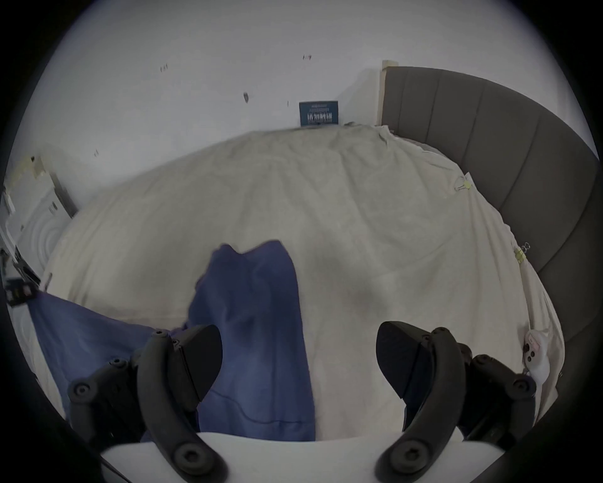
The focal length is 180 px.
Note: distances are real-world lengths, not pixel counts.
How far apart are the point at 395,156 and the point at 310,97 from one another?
0.516 meters

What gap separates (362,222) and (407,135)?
490 millimetres

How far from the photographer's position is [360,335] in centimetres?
15.6

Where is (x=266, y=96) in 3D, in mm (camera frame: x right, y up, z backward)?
(-151, 616, -586)

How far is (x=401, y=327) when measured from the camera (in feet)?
0.261

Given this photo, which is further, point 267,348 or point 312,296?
point 312,296

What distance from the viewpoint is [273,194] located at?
0.310m

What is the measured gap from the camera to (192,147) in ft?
2.220

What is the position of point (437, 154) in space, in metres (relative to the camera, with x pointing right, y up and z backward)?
(0.349, 0.224, -0.336)

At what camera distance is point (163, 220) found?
0.303 metres

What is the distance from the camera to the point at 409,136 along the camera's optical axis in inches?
18.29

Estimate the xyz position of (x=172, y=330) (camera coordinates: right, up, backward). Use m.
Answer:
(-0.151, -0.103, -0.156)

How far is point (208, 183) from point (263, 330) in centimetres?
36.5

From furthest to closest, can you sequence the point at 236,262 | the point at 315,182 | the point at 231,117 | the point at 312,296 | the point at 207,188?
the point at 231,117 > the point at 207,188 > the point at 315,182 > the point at 236,262 > the point at 312,296

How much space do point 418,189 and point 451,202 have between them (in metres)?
0.072

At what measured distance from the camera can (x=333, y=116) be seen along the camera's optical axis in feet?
2.259

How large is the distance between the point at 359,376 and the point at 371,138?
0.601m

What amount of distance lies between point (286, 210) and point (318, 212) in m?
0.050

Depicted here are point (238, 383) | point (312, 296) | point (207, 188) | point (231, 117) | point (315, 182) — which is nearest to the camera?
point (238, 383)

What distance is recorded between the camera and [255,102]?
59.8 centimetres

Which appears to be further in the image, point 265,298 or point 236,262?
point 236,262

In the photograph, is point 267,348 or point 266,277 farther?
point 266,277

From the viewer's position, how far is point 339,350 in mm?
149
